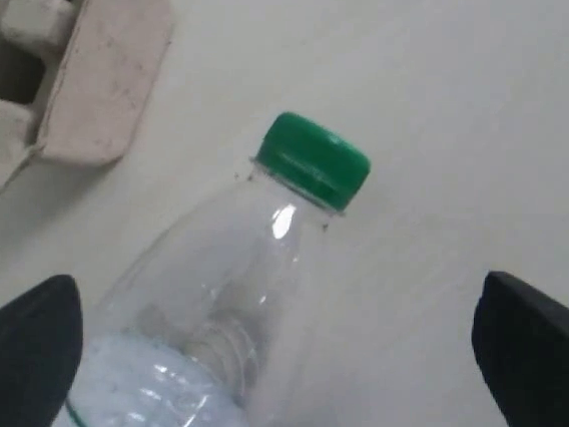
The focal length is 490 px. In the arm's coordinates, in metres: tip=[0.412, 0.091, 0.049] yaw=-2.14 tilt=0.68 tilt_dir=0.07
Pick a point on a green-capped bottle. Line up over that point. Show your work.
Green-capped bottle: pixel (261, 249)
Spot straight below the gripper: (340, 296)
Offset right in the image ≈ -0.030 m
Offset up in the image ≈ 0.015 m
Image right, in the arm's axes = (cos(yaw), sin(yaw)) = (cos(-2.14), sin(-2.14)) = (-0.539, -0.842)
Image up, in the arm's axes = (-sin(yaw), cos(yaw)) = (0.842, -0.539)
Move = offset right × image right + offset up × image up = -0.030 × (-0.539, -0.842) + 0.015 × (0.842, -0.539) = (0.029, 0.017) m
Goal = tip + move = (0.412, 0.091) + (0.029, 0.017) = (0.441, 0.108) m
Length of the move = √(0.029² + 0.017²) = 0.034 m
Lined up already (within 0.02 m)? 0.034 ≥ 0.02, so no
